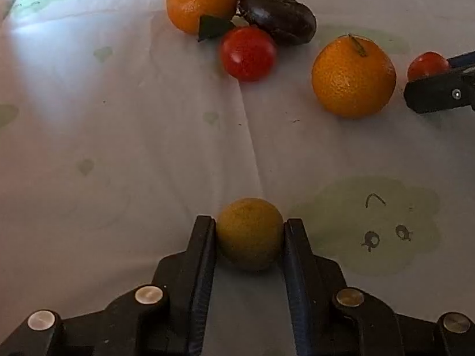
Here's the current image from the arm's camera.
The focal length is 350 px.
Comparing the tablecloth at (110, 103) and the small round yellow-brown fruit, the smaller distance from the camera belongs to the small round yellow-brown fruit.
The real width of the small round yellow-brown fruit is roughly 21 mm.
